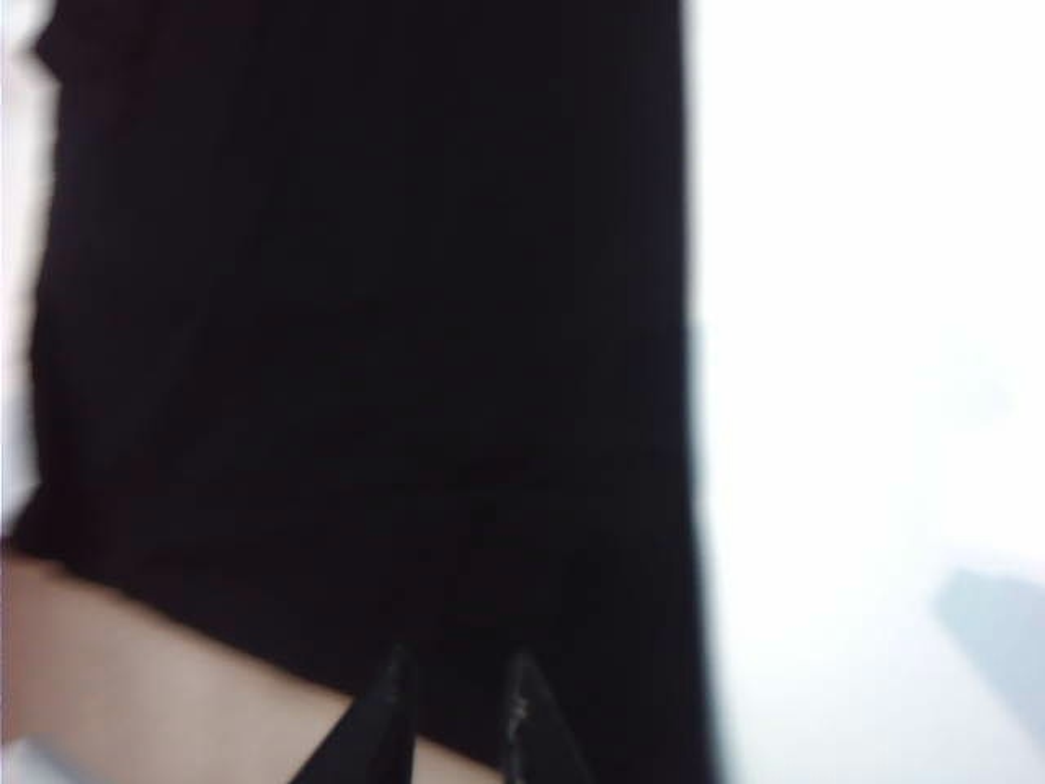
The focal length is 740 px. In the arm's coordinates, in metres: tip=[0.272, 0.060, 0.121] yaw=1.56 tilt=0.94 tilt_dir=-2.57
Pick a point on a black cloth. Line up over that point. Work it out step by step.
Black cloth: pixel (356, 335)
Where the gripper would land: (753, 617)
Error right in the picture: about -0.146 m
Error up in the picture: about 0.089 m
Picture right, in the arm's axes = (cos(yaw), sin(yaw)) = (cos(1.56), sin(1.56)) = (0.011, 1.000)
Picture up, in the arm's axes = (-sin(yaw), cos(yaw)) = (-1.000, 0.011)
Move = error right * picture right + error up * picture up = -0.146 * (0.011, 1.000) + 0.089 * (-1.000, 0.011) = (-0.091, -0.145) m
New position = tip + move = (0.272, 0.060) + (-0.091, -0.145) = (0.181, -0.085) m
Length of the move = sqrt((-0.091)^2 + (-0.145)^2) = 0.171 m
Lined up to begin with (within 0.02 m)? 0.171 >= 0.02, so no
